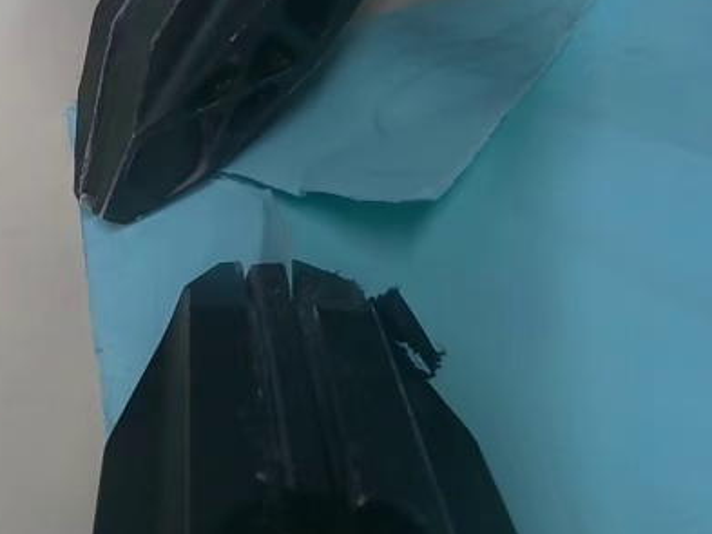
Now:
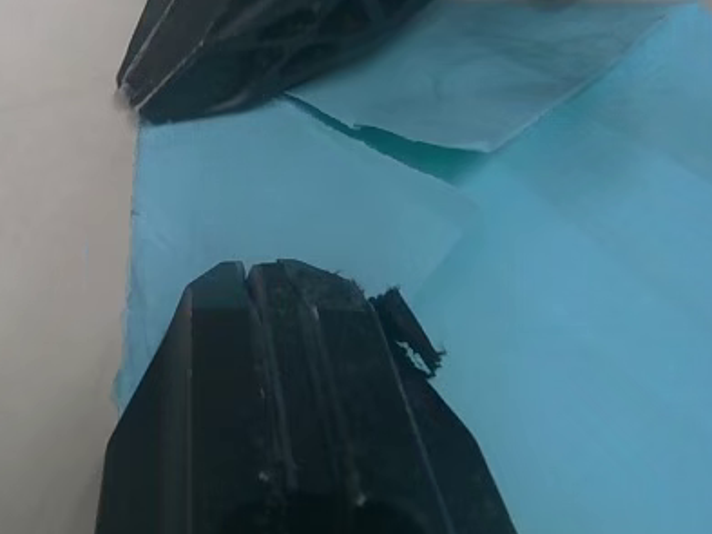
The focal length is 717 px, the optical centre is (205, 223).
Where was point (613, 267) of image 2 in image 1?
[642, 244]
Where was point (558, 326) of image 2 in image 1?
[596, 333]
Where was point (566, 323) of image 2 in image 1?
[603, 326]
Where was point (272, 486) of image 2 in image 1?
on the gripper
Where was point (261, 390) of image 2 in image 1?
on the gripper
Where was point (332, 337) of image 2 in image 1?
on the gripper
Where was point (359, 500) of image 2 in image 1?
on the gripper
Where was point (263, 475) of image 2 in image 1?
on the gripper
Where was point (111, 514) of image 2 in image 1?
on the gripper
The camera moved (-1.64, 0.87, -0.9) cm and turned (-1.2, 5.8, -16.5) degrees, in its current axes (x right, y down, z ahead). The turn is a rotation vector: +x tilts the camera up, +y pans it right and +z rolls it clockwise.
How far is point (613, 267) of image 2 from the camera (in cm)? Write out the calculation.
Same point in image 1: (642, 244)
Lens distortion: small
Corrected for the turn = (642, 244) rotated by (1.2, -5.8, 16.5) degrees = (528, 335)
Shift in x = 528 − 613 = -85 px
Pixels from centre = 528 − 205 = 323 px
Depth = (focal length × move right − pixels from centre × move ahead) / shift = (717 × (-1.64) − 323 × (-0.9)) / (-85) = (-1175.88 − (-290.7)) / (-85) = -885.18 / (-85) = 10.4 cm
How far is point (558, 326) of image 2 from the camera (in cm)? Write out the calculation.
Same point in image 1: (596, 333)
Lens distortion: small
Corrected for the turn = (596, 333) rotated by (1.2, -5.8, 16.5) degrees = (464, 404)
Shift in x = 464 − 558 = -94 px
Pixels from centre = 464 − 205 = 259 px
Depth = (focal length × move right − pixels from centre × move ahead) / shift = (717 × (-1.64) − 259 × (-0.9)) / (-94) = (-1175.88 − (-233.1)) / (-94) = -942.78 / (-94) = 10.0 cm
